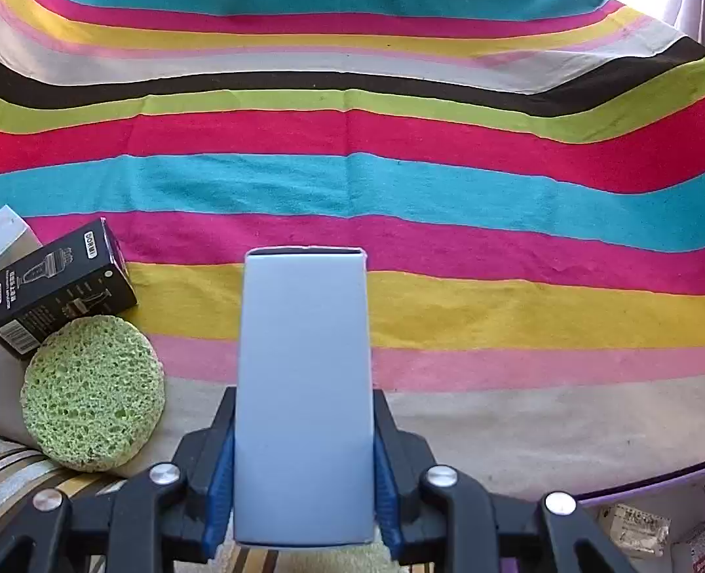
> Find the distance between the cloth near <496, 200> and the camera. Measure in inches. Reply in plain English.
Looking through the camera, the cloth near <496, 200> is about 11 inches away.
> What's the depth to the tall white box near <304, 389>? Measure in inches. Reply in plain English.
The camera's distance to the tall white box near <304, 389> comes out to 4 inches.
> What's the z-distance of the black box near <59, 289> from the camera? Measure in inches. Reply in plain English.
Along the camera's viewing axis, the black box near <59, 289> is 6 inches out.
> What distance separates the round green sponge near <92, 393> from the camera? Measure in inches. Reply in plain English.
From where the picture was taken, the round green sponge near <92, 393> is about 6 inches away.
